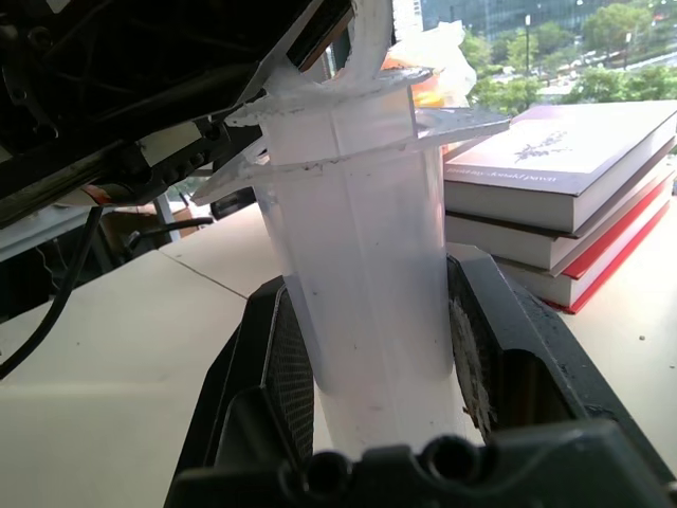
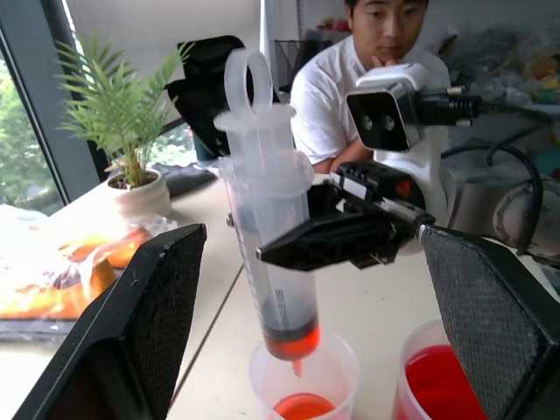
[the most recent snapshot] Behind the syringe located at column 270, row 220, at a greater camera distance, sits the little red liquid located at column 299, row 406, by 0.10 m.
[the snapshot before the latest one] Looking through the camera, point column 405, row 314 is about 0.08 m away.
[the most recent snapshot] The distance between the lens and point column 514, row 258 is 0.07 m.
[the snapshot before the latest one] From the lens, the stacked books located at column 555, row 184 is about 0.30 m away.
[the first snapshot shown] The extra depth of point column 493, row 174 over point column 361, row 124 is 0.27 m.
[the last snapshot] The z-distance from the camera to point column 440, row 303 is 0.09 m.
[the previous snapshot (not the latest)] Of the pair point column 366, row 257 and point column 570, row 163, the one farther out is point column 570, row 163.
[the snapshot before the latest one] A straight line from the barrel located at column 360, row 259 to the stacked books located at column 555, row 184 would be 0.27 m long.
